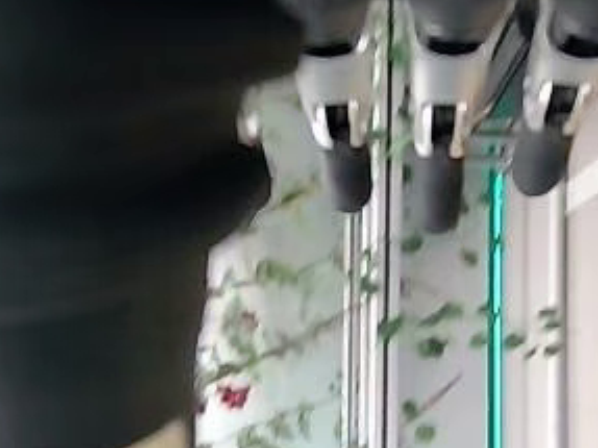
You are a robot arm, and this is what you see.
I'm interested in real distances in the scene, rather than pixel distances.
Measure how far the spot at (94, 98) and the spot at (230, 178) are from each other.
about 1.4 cm

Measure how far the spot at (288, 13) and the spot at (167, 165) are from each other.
about 1.9 cm

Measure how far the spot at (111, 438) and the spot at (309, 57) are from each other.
about 11.0 cm

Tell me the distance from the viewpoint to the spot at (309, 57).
about 15.6 cm

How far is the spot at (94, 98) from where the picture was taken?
about 5.6 cm

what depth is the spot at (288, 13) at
about 6.8 cm

